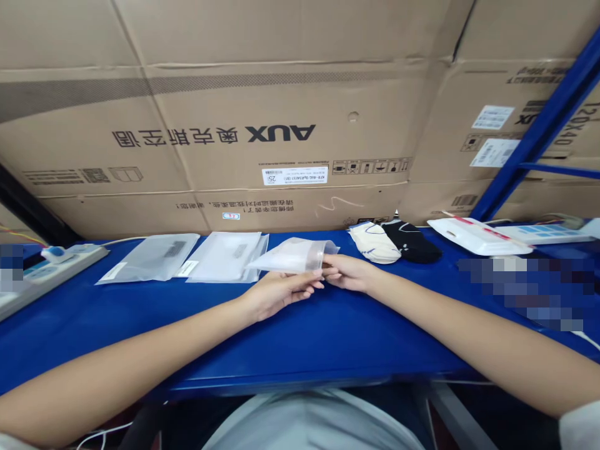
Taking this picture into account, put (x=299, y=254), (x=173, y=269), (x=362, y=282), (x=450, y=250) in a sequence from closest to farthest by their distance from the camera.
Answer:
(x=362, y=282)
(x=299, y=254)
(x=173, y=269)
(x=450, y=250)

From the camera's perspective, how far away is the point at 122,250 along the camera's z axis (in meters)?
0.50

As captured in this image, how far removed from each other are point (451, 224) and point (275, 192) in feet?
1.51

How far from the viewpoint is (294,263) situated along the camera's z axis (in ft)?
1.11

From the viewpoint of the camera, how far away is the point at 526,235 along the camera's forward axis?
0.51 metres

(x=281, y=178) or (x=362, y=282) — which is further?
(x=281, y=178)

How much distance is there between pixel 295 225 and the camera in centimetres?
55.7

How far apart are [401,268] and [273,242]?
30.6 cm

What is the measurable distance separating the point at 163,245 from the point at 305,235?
0.35m

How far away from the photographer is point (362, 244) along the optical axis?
480 millimetres

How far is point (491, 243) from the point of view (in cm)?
44.6

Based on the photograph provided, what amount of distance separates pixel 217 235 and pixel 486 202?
733 mm

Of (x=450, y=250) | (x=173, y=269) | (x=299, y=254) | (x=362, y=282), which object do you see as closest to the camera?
(x=362, y=282)

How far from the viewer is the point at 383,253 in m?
0.43

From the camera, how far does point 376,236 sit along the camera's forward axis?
1.674ft

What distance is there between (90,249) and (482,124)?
94.0cm

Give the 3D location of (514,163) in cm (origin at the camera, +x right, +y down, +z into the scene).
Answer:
(49.0, -18.7, 47.5)

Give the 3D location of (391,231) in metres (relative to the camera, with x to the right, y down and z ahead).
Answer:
(0.239, 0.023, 0.532)

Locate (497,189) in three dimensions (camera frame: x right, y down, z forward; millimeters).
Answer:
(499, -118, 524)

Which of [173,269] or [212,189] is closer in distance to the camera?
[173,269]

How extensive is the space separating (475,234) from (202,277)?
611 mm

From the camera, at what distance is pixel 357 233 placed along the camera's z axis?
1.725 feet

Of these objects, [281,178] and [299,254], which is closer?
[299,254]
